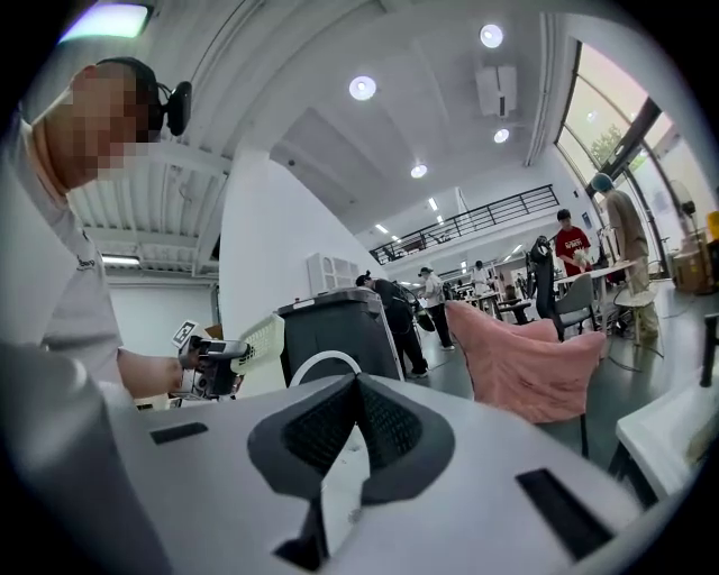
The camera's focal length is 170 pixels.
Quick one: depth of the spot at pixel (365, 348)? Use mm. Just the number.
763
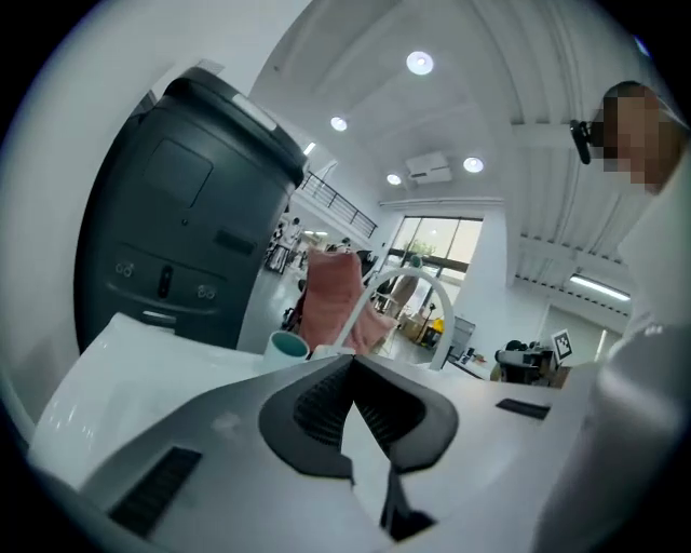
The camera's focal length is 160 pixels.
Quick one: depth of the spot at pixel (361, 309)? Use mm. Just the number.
344
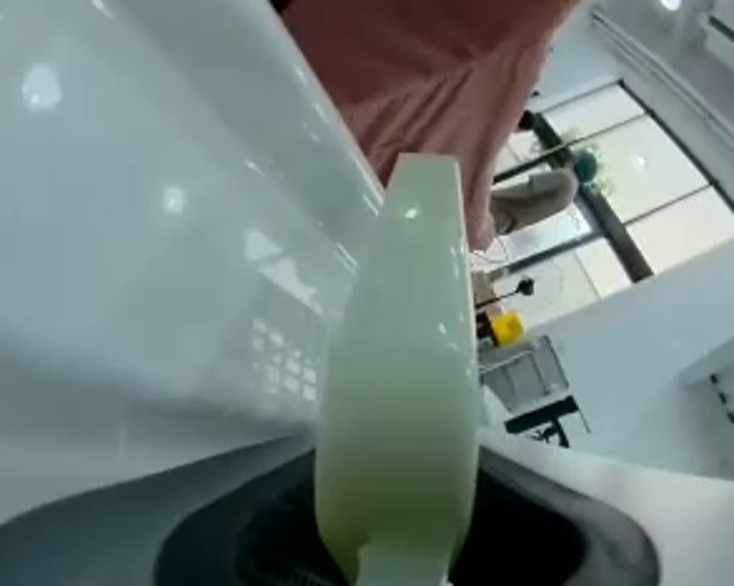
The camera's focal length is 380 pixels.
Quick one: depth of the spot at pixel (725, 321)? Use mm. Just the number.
3325
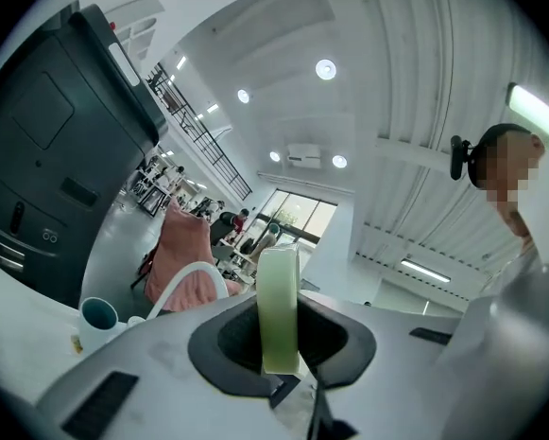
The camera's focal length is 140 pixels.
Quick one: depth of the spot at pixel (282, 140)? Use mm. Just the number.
5894
